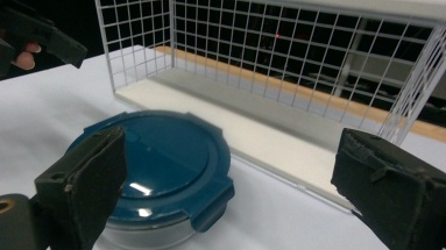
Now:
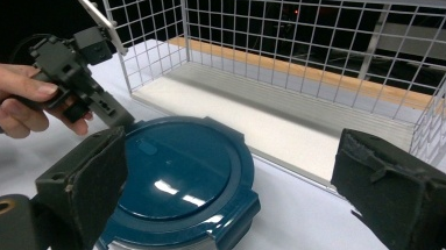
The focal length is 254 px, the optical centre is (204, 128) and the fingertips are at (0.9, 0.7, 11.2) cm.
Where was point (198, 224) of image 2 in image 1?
[175, 203]
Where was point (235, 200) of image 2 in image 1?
[211, 184]
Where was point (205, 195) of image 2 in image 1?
[183, 178]
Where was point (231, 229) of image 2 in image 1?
[206, 210]
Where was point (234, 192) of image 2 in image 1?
[211, 177]
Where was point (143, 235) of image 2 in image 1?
[121, 210]
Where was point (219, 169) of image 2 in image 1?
[197, 157]
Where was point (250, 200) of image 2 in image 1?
[225, 185]
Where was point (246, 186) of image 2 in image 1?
[222, 173]
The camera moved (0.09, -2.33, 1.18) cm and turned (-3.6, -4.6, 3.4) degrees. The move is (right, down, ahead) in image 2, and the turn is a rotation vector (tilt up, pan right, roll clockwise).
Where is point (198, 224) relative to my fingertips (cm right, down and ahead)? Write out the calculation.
In image 1: (175, 203)
Lens distortion: small
Without the rotation = (175, 203) rotated by (3.6, 4.6, -3.4) degrees = (200, 187)
Disparity in y = 187 - 224 = -37 px
Pixels from centre = 187 - 128 = 59 px
Depth = (focal length × move down - pixels from centre × move ahead) / disparity = (254 × (-2.33) - 59 × 1.18) / (-37) = (-591.82 - 69.62) / (-37) = -661.44 / (-37) = 17.9 cm
Right of the camera = (x - centre x) × depth / focal length = (198 - 204) × 17.9 / 254 = -0.4 cm
Down from the camera = (y - centre y) × depth / focal length = (224 - 128) × 17.9 / 254 = 6.8 cm
Offset = (right, down, depth) - fingertips = (-0.4, 6.8, 17.9) - (0.9, 0.7, 11.2) = (-1.3, 6.1, 6.7) cm
Between the fingers? no
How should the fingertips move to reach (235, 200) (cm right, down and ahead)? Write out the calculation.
In image 1: (211, 184)
Lens distortion: small
Without the rotation = (211, 184) rotated by (3.6, 4.6, -3.4) degrees = (234, 167)
Disparity in y = 167 - 200 = -33 px
Pixels from centre = 167 - 128 = 39 px
Depth = (focal length × move down - pixels from centre × move ahead) / disparity = (254 × (-2.33) - 39 × 1.18) / (-33) = (-591.82 - 46.02) / (-33) = -637.84 / (-33) = 19.3 cm
Right of the camera = (x - centre x) × depth / focal length = (235 - 204) × 19.3 / 254 = 2.4 cm
Down from the camera = (y - centre y) × depth / focal length = (200 - 128) × 19.3 / 254 = 5.5 cm
Offset = (right, down, depth) - fingertips = (2.4, 5.5, 19.3) - (0.9, 0.7, 11.2) = (1.5, 4.8, 8.1) cm
Between the fingers? no
